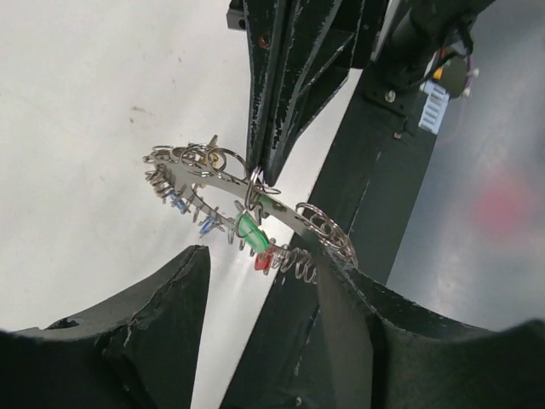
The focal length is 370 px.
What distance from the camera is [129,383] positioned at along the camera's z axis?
0.214ft

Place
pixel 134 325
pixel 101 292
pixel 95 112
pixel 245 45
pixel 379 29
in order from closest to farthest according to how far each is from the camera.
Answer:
pixel 134 325, pixel 379 29, pixel 101 292, pixel 95 112, pixel 245 45

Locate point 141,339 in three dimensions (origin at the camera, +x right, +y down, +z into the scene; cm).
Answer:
(-2.6, 2.7, 7.2)

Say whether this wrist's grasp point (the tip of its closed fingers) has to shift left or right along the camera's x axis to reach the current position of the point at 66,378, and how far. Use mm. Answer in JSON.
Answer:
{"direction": "left", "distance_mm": 25}

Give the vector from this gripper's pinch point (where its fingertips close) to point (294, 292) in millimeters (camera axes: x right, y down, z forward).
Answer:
(29, 82, 279)

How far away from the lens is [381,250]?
17.92 inches

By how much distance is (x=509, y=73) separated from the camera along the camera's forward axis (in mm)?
540

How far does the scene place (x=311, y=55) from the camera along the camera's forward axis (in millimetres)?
146

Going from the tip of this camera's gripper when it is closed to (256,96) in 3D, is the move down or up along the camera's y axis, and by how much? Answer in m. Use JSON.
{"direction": "up", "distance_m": 0.064}

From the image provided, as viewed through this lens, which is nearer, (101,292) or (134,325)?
(134,325)

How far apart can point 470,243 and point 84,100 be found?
1.676 feet

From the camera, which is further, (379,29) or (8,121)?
(8,121)

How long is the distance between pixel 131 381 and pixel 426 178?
0.480 metres

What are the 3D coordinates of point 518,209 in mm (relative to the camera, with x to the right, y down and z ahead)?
(331, 6, 500)

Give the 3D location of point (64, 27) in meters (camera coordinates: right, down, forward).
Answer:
(-0.255, -0.217, 0.446)

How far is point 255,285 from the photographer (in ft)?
1.385

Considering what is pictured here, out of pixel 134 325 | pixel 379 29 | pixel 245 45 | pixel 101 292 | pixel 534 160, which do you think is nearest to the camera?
pixel 134 325

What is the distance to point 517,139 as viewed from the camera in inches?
20.51

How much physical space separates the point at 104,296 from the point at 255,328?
0.168 metres

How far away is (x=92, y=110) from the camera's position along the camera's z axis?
1.416 ft

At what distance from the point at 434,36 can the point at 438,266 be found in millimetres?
274

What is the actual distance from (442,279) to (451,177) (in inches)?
5.28

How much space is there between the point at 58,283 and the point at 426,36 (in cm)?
50.1

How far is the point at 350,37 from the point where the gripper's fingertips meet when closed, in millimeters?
108

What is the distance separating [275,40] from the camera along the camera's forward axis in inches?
5.56

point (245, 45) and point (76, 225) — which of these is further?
point (245, 45)

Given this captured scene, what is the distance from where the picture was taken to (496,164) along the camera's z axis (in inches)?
19.97
